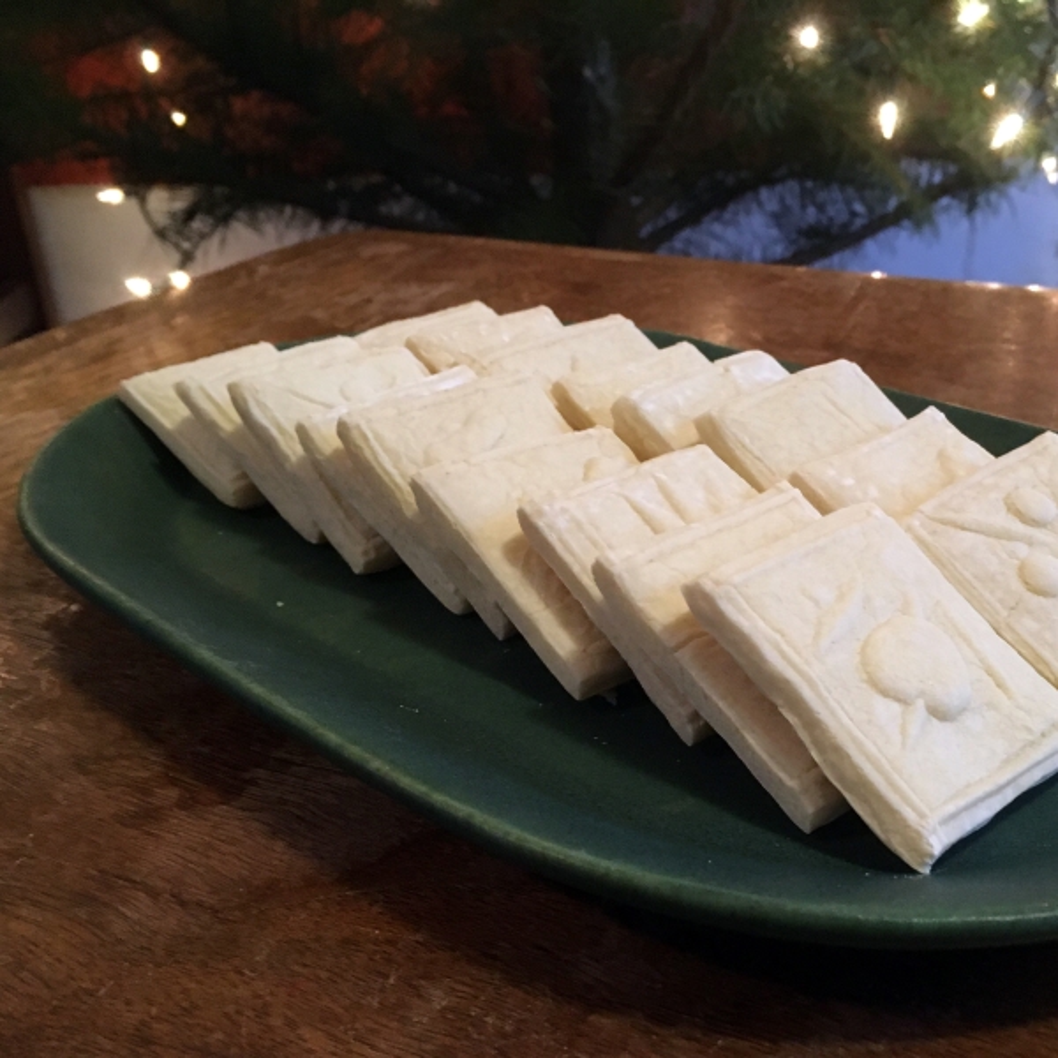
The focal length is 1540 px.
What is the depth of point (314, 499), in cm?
32.5
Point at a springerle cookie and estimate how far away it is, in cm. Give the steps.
Position in the image: (706, 658)
Opposite edges: (674, 531), (808, 831)
Apparent span = √((808 - 674)² + (831 - 531)²) = 329 px
Actual span ≈ 5.8 cm
Depth = focal length · actual span / apparent span = 1540 · 5.8 / 329 = 27.1 cm
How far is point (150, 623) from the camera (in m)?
0.292
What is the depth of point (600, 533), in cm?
28.6
